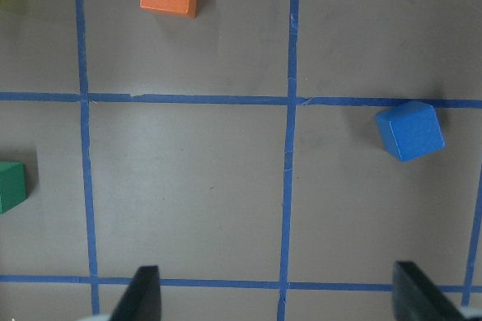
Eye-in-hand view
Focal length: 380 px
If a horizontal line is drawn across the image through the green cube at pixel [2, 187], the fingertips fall below it.
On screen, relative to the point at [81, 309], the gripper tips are higher.
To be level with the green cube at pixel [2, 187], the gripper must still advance 26.7 cm.
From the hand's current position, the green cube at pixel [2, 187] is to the left.
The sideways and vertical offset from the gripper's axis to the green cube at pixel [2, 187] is 28.6 cm left and 3.2 cm down.
